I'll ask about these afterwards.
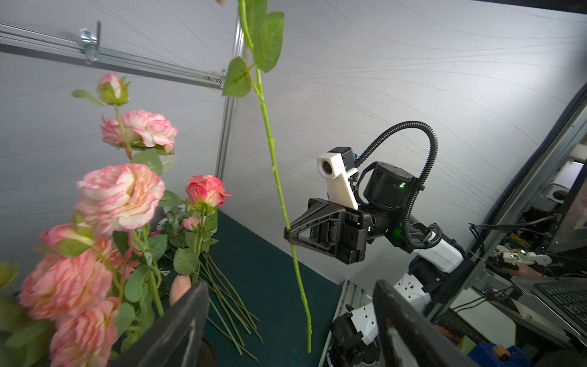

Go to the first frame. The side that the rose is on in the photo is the left.
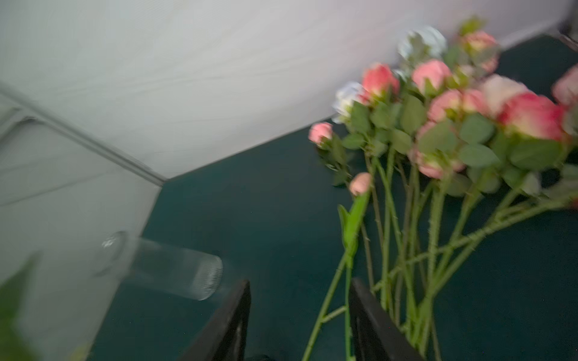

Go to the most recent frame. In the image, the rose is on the right.
